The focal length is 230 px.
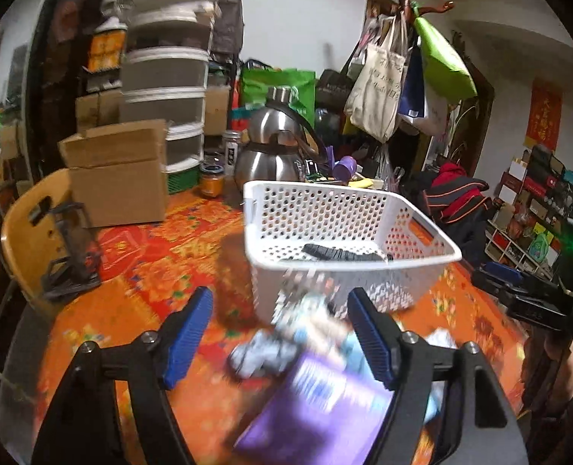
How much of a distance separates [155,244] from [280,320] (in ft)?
0.992

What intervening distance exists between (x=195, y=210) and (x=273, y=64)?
116.0 cm

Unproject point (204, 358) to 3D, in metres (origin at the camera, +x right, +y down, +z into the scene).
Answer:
(-0.096, 0.150, 0.234)

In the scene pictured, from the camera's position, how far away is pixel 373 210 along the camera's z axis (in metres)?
0.437

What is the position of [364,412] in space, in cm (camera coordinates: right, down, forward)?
(5.8, 13.2, 12.5)

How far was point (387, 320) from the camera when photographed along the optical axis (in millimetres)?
88

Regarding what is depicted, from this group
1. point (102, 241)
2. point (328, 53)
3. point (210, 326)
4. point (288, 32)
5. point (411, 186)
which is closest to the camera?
point (210, 326)

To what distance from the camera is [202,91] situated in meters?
0.489

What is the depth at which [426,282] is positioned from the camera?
0.936ft

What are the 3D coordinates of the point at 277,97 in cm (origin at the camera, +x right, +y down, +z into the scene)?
(-1.8, -28.5, 43.4)

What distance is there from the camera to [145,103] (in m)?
0.396

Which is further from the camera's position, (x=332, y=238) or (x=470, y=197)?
(x=470, y=197)

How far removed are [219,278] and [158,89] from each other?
43.6 centimetres

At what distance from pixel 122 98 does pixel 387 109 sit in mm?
900

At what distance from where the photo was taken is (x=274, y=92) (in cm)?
42.9

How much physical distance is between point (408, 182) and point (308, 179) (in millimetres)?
599

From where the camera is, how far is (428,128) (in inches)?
30.02

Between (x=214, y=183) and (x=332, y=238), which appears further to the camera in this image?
(x=214, y=183)

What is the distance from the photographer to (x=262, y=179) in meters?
0.470

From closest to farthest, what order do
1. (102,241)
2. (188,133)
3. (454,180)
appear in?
(102,241), (188,133), (454,180)

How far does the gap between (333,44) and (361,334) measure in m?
1.693

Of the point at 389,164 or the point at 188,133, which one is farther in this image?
the point at 389,164

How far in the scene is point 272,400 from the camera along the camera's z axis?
0.141 metres
